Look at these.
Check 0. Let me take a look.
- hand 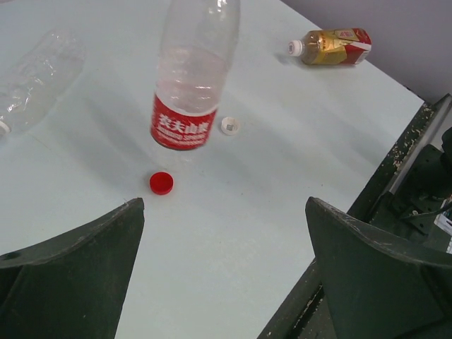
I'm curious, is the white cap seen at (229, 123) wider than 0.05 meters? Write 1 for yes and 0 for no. 0
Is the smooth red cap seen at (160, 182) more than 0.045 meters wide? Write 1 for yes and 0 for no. 0
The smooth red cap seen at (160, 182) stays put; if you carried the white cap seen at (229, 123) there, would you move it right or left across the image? left
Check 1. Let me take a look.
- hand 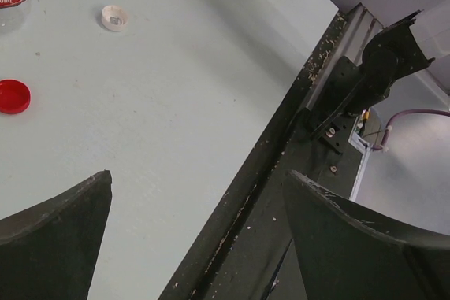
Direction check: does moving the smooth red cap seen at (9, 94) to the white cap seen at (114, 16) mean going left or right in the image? right
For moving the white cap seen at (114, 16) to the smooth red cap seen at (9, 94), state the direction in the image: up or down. down
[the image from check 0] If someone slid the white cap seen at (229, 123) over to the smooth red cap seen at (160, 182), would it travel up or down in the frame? down
